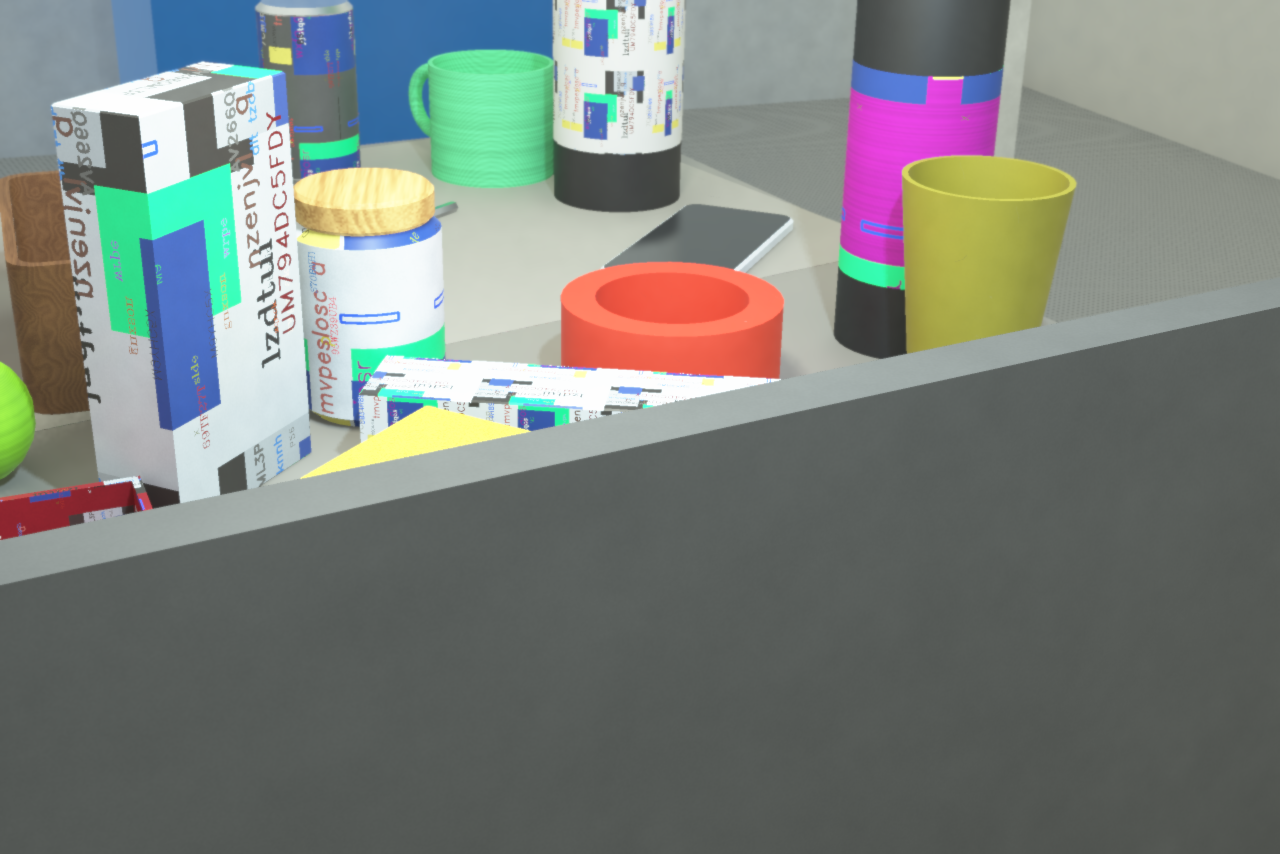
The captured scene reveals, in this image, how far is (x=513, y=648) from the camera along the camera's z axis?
401mm

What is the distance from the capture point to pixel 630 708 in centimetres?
42.7

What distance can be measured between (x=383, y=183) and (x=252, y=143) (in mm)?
103

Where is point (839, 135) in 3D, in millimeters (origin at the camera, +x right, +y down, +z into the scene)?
(492, -719, 4021)

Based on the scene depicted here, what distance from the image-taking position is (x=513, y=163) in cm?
114.5

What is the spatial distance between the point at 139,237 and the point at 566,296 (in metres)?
0.238

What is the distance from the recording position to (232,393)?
0.677 metres

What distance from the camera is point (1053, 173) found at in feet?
2.591

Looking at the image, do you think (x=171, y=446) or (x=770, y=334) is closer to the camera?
(x=171, y=446)

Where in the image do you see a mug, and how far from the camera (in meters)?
(487,117), 1.128 meters

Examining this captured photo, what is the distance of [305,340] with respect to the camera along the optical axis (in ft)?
2.483

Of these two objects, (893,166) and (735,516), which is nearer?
(735,516)

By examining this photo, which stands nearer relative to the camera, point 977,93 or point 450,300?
point 977,93

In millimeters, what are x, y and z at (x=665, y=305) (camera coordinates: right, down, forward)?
(13, -63, 842)

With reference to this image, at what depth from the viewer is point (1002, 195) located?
31.98 inches

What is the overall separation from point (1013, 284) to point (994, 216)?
3.7cm

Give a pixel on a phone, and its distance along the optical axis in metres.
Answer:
[709,238], 1.021 metres

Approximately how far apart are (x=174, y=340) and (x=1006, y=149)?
191.1cm

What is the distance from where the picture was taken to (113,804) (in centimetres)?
36.1
